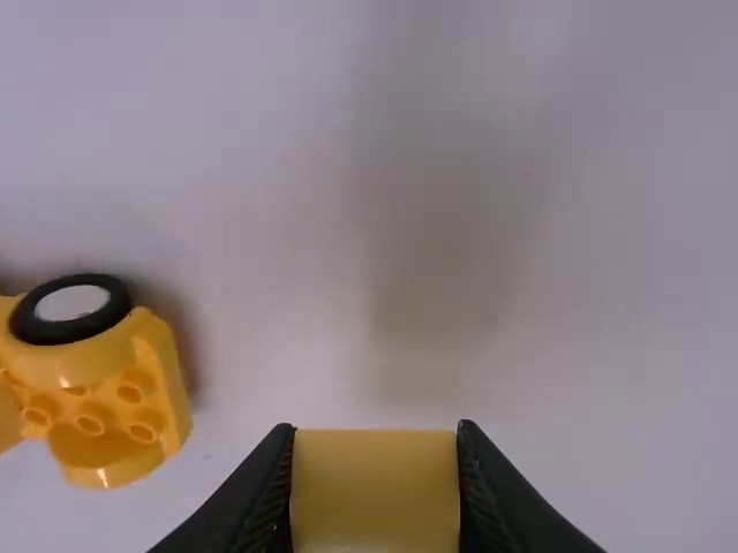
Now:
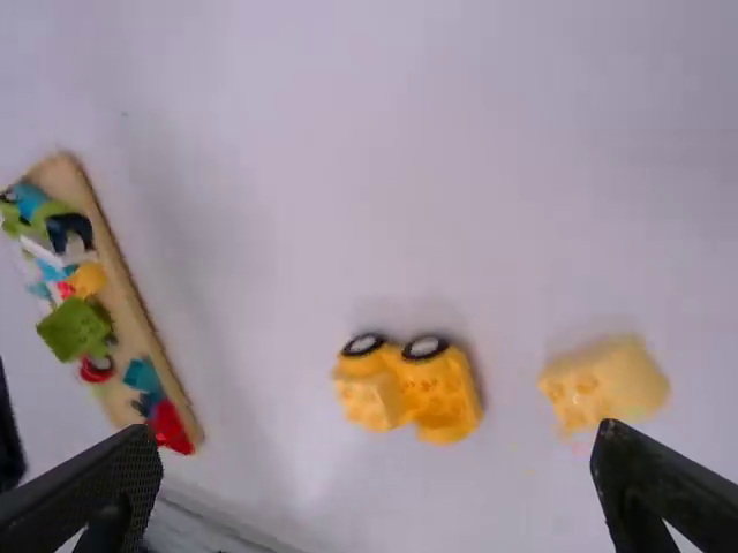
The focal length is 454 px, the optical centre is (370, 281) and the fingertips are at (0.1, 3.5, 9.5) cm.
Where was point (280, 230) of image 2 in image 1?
out of view
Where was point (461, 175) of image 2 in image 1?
out of view
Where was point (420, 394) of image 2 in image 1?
[58, 397]
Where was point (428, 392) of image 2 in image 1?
[78, 396]
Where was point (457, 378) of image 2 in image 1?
[149, 376]
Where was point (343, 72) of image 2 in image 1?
out of view
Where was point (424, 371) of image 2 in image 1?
[71, 361]
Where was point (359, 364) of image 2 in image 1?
out of view
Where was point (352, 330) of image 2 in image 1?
out of view
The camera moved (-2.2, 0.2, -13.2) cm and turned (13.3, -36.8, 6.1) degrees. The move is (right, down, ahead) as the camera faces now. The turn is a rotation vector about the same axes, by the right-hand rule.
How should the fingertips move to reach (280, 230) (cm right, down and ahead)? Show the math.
Same point in image 1: out of view, so can't triangulate
Depth ≈ 31.7 cm
Right of the camera = (x − centre x) × depth ÷ focal length = (280 − 370) × 31.7 ÷ 454 = -6.3 cm
Down from the camera = (y − centre y) × depth ÷ focal length = (230 − 281) × 31.7 ÷ 454 = -3.6 cm
Offset = (right, down, depth) − fingertips = (-6.3, -3.6, 31.7) − (0.1, 3.5, 9.5) = (-6.4, -7.1, 22.2) cm
Between the fingers? no
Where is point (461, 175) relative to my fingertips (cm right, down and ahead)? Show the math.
Same point in image 1: out of view, so can't triangulate
Depth ≈ 22.4 cm
Right of the camera = (x − centre x) × depth ÷ focal length = (461 − 370) × 22.4 ÷ 454 = 4.5 cm
Down from the camera = (y − centre y) × depth ÷ focal length = (175 − 281) × 22.4 ÷ 454 = -5.2 cm
Offset = (right, down, depth) − fingertips = (4.5, -5.2, 22.4) − (0.1, 3.5, 9.5) = (4.4, -8.7, 12.9) cm
Between the fingers? no
